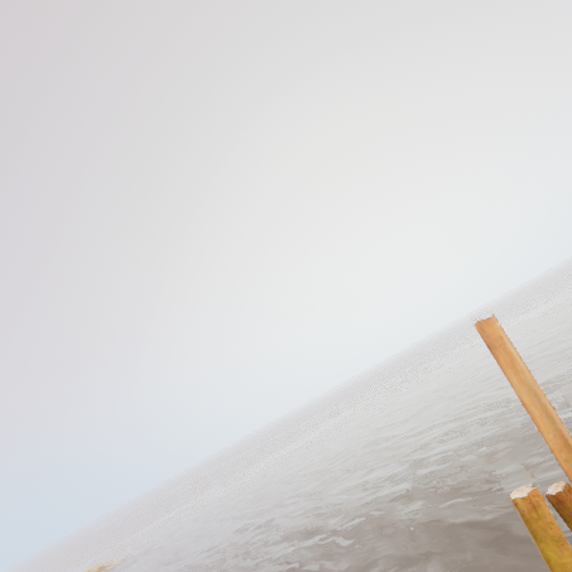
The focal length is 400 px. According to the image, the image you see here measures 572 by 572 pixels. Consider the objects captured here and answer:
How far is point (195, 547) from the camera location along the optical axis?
36040 millimetres

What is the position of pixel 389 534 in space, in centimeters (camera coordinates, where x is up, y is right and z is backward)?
(-1036, 429, -1715)

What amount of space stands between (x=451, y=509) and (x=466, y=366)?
43.8 metres

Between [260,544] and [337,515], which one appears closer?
[337,515]

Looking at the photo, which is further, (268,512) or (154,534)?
(154,534)

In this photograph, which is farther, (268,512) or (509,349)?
(268,512)

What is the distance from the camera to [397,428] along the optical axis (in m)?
39.3

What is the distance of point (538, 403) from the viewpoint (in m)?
6.45

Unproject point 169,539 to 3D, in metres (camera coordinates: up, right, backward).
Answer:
(-29.86, -13.68, -48.14)

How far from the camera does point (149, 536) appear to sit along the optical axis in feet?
206

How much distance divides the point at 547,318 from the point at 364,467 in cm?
4425

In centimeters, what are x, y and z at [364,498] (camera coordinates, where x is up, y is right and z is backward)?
(-1230, 451, -2379)

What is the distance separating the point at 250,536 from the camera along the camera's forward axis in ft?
96.5

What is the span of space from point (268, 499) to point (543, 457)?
1159 inches

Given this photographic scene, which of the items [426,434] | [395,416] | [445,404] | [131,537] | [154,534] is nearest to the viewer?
[426,434]

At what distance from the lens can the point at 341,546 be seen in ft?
61.4

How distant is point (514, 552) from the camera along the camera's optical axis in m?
11.6

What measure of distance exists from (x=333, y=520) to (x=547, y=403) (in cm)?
1975

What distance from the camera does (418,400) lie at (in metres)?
49.3

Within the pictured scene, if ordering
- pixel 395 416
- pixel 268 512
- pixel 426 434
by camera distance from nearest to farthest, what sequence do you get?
pixel 426 434
pixel 268 512
pixel 395 416

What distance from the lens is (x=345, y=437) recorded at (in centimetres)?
5254

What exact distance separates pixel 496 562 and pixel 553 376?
19.7m

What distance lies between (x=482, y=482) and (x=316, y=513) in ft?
41.1
